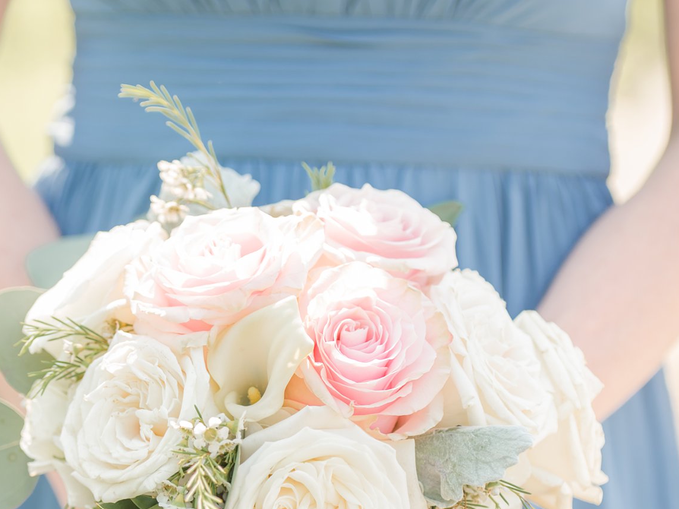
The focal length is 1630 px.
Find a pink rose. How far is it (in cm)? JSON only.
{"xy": [221, 269], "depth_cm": 61.5}
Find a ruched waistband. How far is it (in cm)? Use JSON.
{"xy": [342, 91], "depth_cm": 84.5}
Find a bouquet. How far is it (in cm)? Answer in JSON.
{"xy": [269, 423], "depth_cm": 63.1}
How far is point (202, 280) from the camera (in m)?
0.616
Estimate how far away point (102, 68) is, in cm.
88.7
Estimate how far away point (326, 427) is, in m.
0.613
